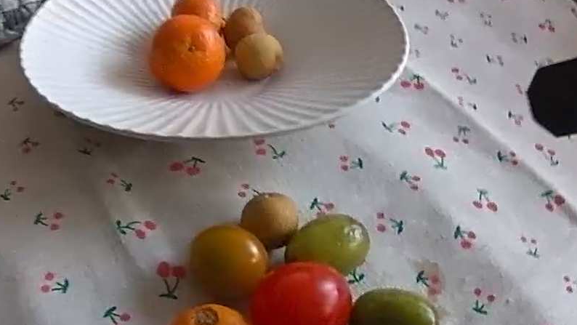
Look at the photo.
Q: Looking at the picture, what's the actual width of the brown round fruit at (259, 54)?
A: I'd say 2.8 centimeters.
Q: Camera distance of the white ribbed plate at (85, 44)?
A: 29.8 centimeters, roughly.
Q: Give an estimate of the distance between the brown round fruit at (259, 54) and the white ribbed plate at (85, 44).
A: About 10.2 centimeters apart.
